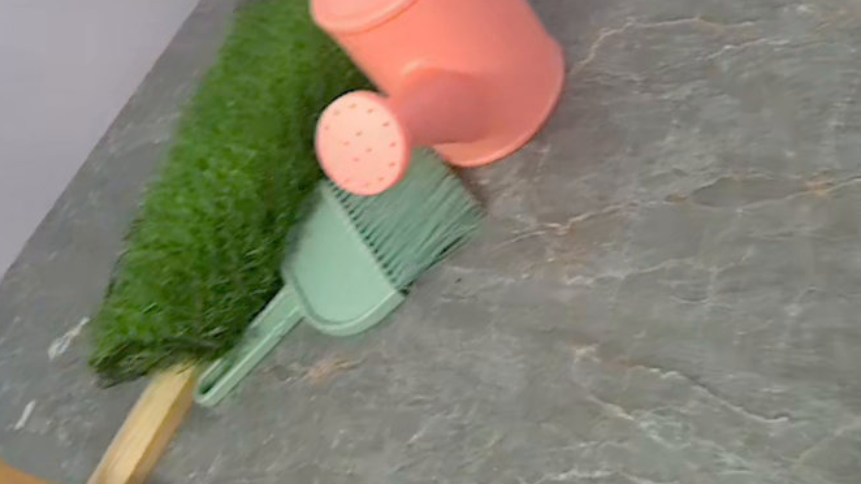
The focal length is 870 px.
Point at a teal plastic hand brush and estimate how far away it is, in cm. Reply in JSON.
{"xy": [371, 242], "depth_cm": 50.2}
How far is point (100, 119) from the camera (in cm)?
83.7
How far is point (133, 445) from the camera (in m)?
0.52
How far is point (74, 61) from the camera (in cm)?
81.3
